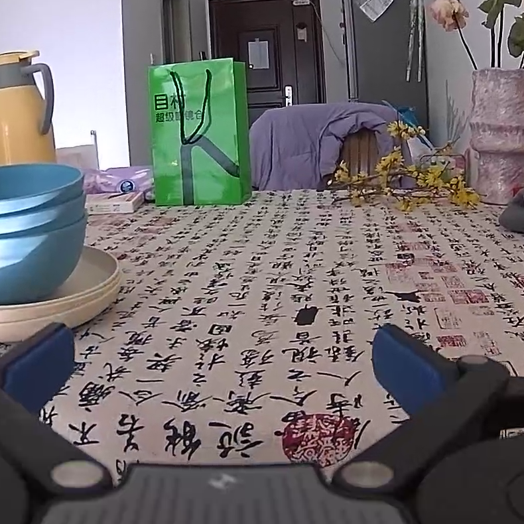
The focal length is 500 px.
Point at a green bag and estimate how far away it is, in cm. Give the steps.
Location: (199, 110)
Edge pixels: (151, 135), (248, 130)
Apparent size = √((248 - 151)² + (135 - 130)²) = 97 px
Actual size ≈ 18.5 cm
Depth = focal length · actual size / apparent size = 500 · 18.5 / 97 = 95.4 cm
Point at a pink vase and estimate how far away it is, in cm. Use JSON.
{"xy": [505, 113], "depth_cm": 73.7}
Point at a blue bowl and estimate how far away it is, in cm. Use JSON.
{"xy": [0, 268], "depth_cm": 36.0}
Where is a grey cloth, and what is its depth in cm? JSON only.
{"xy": [295, 143], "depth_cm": 154.2}
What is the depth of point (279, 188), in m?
1.523
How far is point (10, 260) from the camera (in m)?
0.360
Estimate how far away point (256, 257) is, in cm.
58.8
